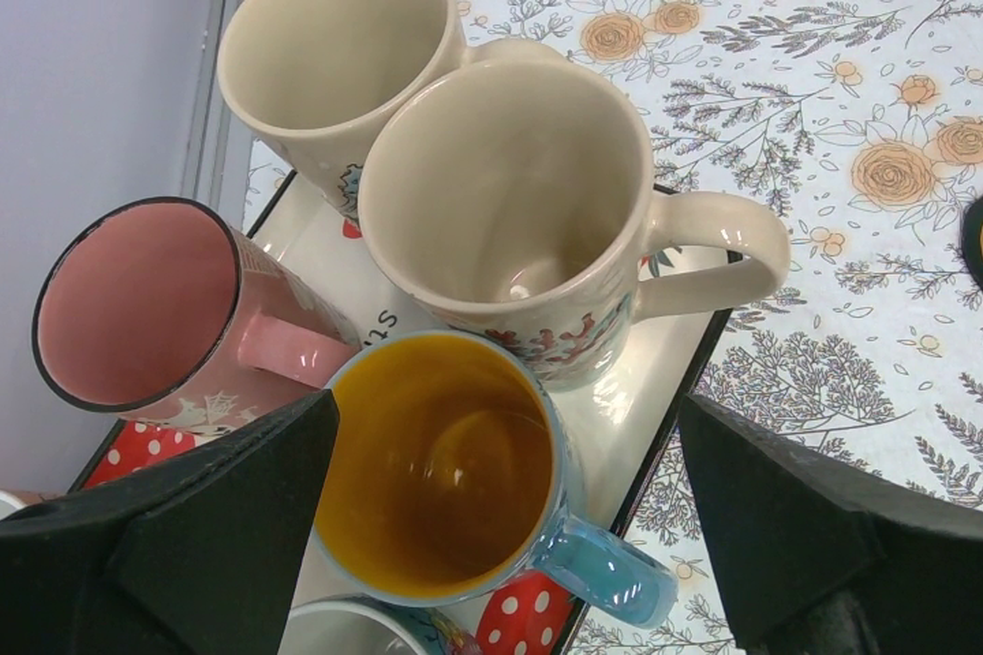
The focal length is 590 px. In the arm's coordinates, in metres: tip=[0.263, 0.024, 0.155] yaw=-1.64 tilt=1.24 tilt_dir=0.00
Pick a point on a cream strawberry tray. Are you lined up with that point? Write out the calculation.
Cream strawberry tray: pixel (617, 412)
Going straight down, the gripper lands at: (564, 477)
Offset right in the image ≈ 0.027 m
Offset up in the image ≈ 0.031 m
Image right, in the arm's axes = (cos(yaw), sin(yaw)) = (cos(-1.64), sin(-1.64)) = (-0.069, -0.998)
Image up, in the arm's axes = (-sin(yaw), cos(yaw)) = (0.998, -0.069)
Move = offset right × image right + offset up × image up = 0.027 × (-0.069, -0.998) + 0.031 × (0.998, -0.069) = (0.029, -0.029) m
Goal = tip + move = (0.263, 0.024) + (0.029, -0.029) = (0.292, -0.005) m
Distance to move = √(0.029² + (-0.029)²) = 0.041 m
Lined up (within 0.02 m)? 0.041 ≥ 0.02, so no
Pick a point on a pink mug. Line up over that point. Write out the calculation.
Pink mug: pixel (186, 337)
Going straight down, the gripper lands at: (564, 477)
Offset right in the image ≈ -0.161 m
Offset up in the image ≈ 0.056 m
Image right, in the arm's axes = (cos(yaw), sin(yaw)) = (cos(-1.64), sin(-1.64)) = (-0.069, -0.998)
Image up, in the arm's axes = (-sin(yaw), cos(yaw)) = (0.998, -0.069)
Move = offset right × image right + offset up × image up = -0.161 × (-0.069, -0.998) + 0.056 × (0.998, -0.069) = (0.067, 0.157) m
Goal = tip + move = (0.263, 0.024) + (0.067, 0.157) = (0.330, 0.181) m
Distance to move = √(0.067² + 0.157²) = 0.171 m
Lined up to begin with (within 0.02 m)? 0.171 ≥ 0.02, so no
